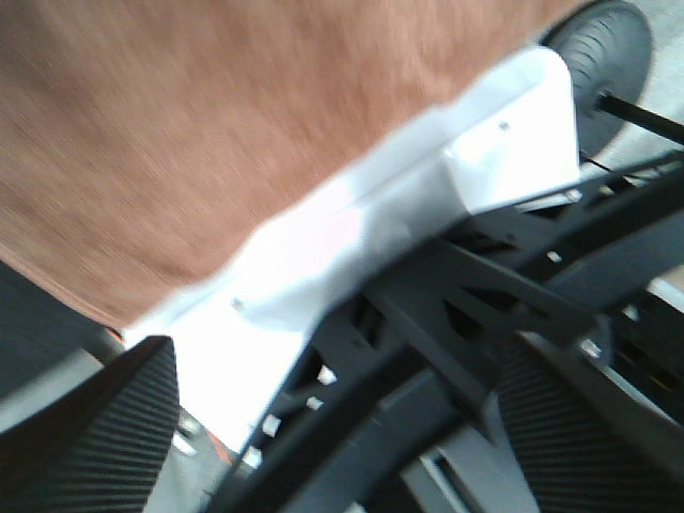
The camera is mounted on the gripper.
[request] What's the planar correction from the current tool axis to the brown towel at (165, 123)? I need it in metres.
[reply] Left 0.055 metres, then up 0.045 metres.
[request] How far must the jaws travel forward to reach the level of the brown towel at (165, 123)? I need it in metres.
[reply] 0.070 metres.
